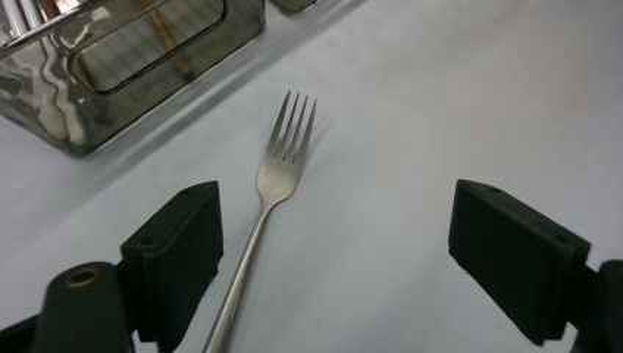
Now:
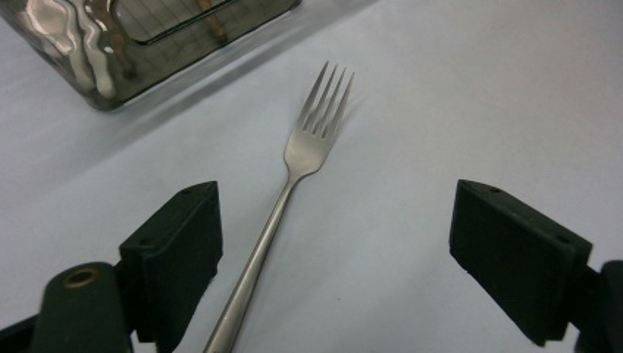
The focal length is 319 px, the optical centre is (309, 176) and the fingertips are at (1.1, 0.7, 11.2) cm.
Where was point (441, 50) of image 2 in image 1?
[406, 63]
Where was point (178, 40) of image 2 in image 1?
[146, 80]
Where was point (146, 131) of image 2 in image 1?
[121, 173]
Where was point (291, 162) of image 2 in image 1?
[263, 191]
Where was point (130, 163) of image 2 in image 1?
[106, 207]
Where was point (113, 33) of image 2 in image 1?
[79, 85]
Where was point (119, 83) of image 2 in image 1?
[91, 129]
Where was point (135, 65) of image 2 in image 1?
[105, 111]
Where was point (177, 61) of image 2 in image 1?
[146, 101]
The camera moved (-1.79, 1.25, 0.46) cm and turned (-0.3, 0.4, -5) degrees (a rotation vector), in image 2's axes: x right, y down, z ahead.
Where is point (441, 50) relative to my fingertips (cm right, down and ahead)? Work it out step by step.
In image 1: (406, 63)
Lens distortion: small
Without the rotation = (406, 63) rotated by (0.3, -0.4, 5) degrees = (413, 70)
Parallax in x = 413 - 441 = -28 px
Pixels from centre = 413 - 309 = 104 px
Depth = (focal length * move right - pixels from centre * move ahead) / parallax = (319 * (-1.79) - 104 * 0.46) / (-28) = (-571.01 - 47.84) / (-28) = -618.85 / (-28) = 22.1 cm
Right of the camera = (x - centre x) * depth / focal length = (441 - 309) * 22.1 / 319 = 9.1 cm
Down from the camera = (y - centre y) * depth / focal length = (50 - 176) * 22.1 / 319 = -8.7 cm
From the fingertips = (right, down, depth) - fingertips = (9.1, -8.7, 22.1) - (1.1, 0.7, 11.2) = (8.0, -9.4, 10.9) cm
Would the fingertips close on that exact spot? no
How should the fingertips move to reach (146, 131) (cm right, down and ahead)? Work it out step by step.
In image 1: (121, 173)
Lens distortion: small
Without the rotation = (121, 173) rotated by (0.3, -0.4, 5) degrees = (119, 155)
Parallax in x = 119 - 146 = -27 px
Pixels from centre = 119 - 309 = -190 px
Depth = (focal length * move right - pixels from centre * move ahead) / parallax = (319 * (-1.79) - (-190) * 0.46) / (-27) = (-571.01 - (-87.4)) / (-27) = -483.61 / (-27) = 17.9 cm
Right of the camera ~ -9.3 cm
Down from the camera ~ -2.5 cm
From the fingertips = (right, down, depth) - fingertips = (-9.3, -2.5, 17.9) - (1.1, 0.7, 11.2) = (-10.4, -3.2, 6.7) cm
Would the fingertips close on that exact spot? no
